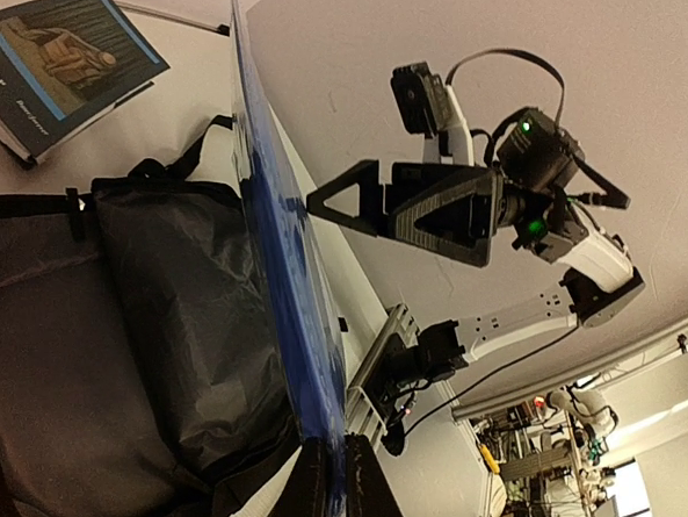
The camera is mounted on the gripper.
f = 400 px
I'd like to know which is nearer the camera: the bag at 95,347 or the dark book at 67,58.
The bag
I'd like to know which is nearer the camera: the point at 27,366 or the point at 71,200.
The point at 27,366
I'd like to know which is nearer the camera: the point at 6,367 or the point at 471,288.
The point at 6,367
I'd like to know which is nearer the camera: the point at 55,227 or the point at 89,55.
The point at 55,227
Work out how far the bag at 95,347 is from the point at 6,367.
3.3 inches
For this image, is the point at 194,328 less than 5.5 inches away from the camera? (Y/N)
N
